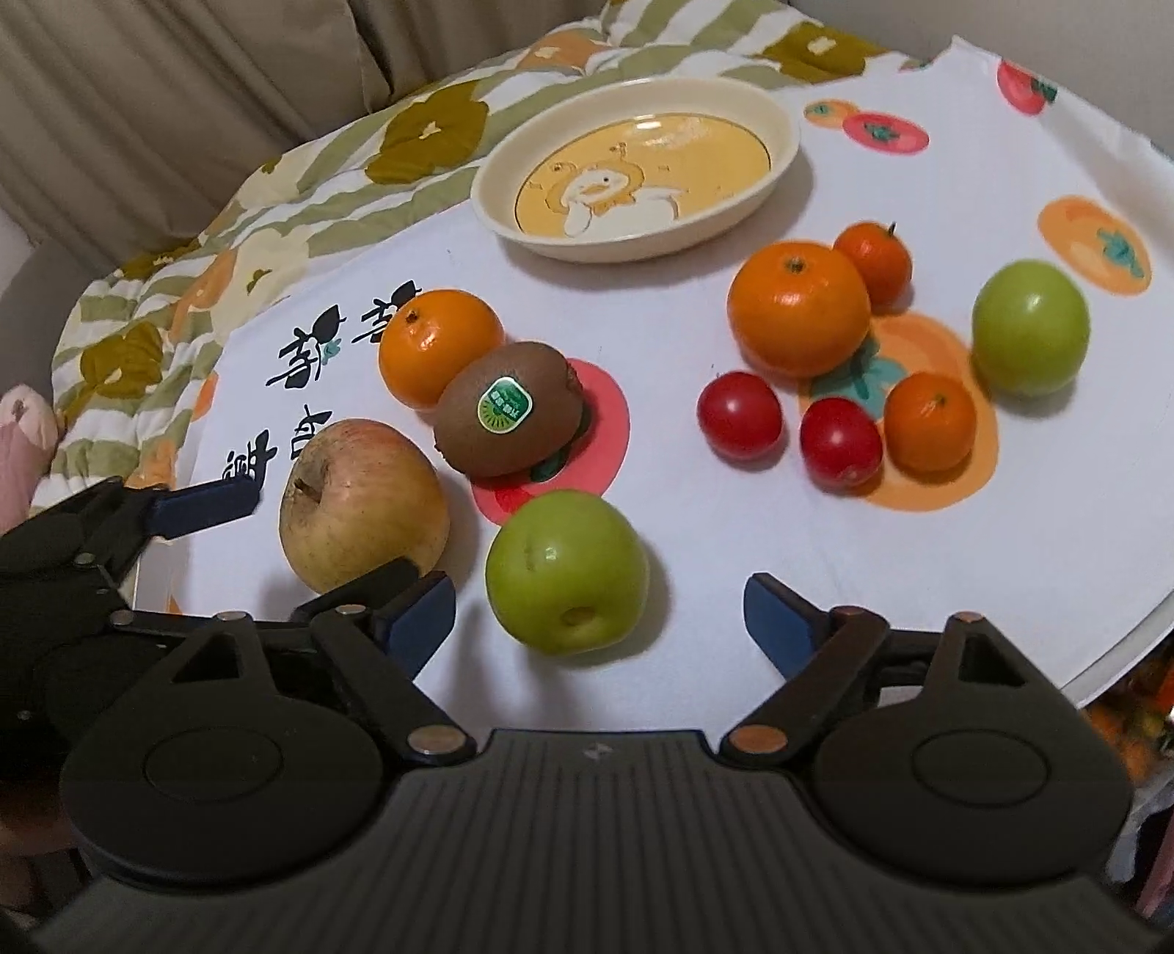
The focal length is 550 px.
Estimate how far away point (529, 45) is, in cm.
108.5
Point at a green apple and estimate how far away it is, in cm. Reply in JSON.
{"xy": [564, 564], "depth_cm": 16.2}
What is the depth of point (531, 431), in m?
0.21
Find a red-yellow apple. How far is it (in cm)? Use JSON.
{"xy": [365, 498], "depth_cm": 18.1}
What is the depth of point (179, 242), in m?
1.16
